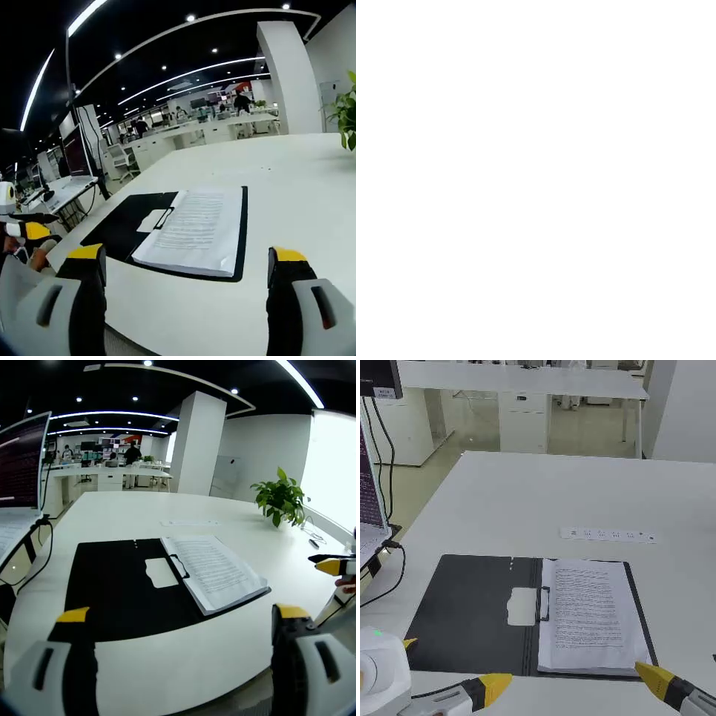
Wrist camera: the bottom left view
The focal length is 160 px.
Operator: Please identify which of the folder near x=115, y=583 and pixel x=234, y=634 is nearest the camera.
Robot: pixel x=234, y=634
Operator: Please identify which of pixel x=182, y=634 and the potted plant near x=281, y=496 is nearest the camera.
Robot: pixel x=182, y=634
Operator: Please identify which of pixel x=114, y=617 and pixel x=184, y=503 is nearest the camera.
Robot: pixel x=114, y=617
Operator: Please identify which of pixel x=102, y=451 and pixel x=145, y=470 is nearest the camera.
Robot: pixel x=145, y=470
Operator: At what distance from the camera does pixel x=246, y=467 appear?
Robot: roughly 2823 millimetres
